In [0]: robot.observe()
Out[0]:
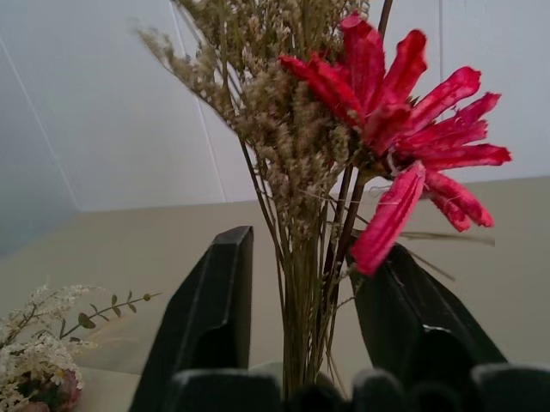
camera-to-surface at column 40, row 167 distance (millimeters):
817
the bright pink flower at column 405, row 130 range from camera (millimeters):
77
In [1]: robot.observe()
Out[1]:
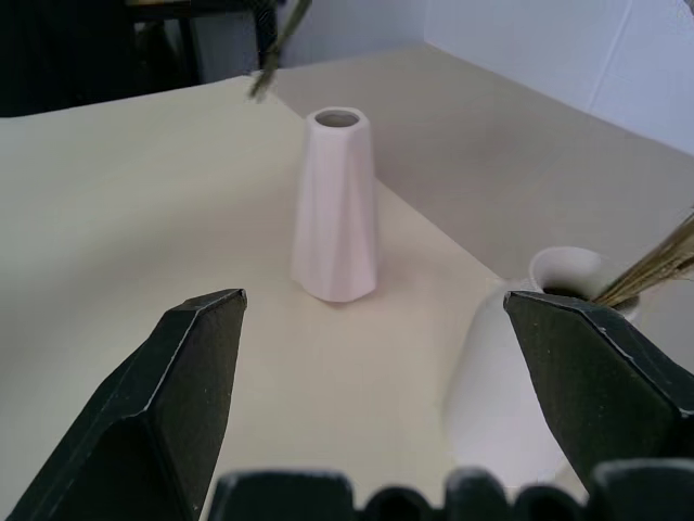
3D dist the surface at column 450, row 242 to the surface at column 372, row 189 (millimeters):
149
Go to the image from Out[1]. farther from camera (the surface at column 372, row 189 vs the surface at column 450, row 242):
surface at column 450, row 242
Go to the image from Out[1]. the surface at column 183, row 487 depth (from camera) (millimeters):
65
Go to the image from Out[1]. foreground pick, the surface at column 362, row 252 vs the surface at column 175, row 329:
surface at column 175, row 329
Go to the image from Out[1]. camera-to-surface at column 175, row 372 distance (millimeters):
64
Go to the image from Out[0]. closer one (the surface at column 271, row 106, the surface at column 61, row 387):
surface at column 271, row 106
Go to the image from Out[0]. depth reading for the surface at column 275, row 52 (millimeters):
83
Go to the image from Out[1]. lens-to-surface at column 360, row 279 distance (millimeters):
341
